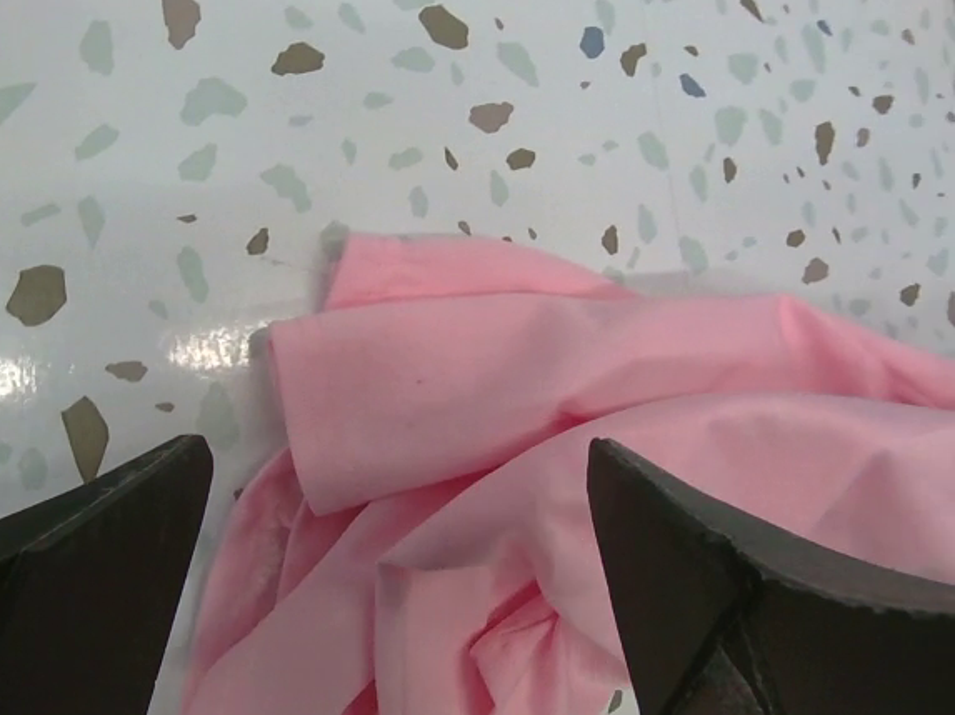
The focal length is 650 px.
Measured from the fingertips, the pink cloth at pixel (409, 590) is 2 inches away.
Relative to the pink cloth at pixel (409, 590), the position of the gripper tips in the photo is higher.
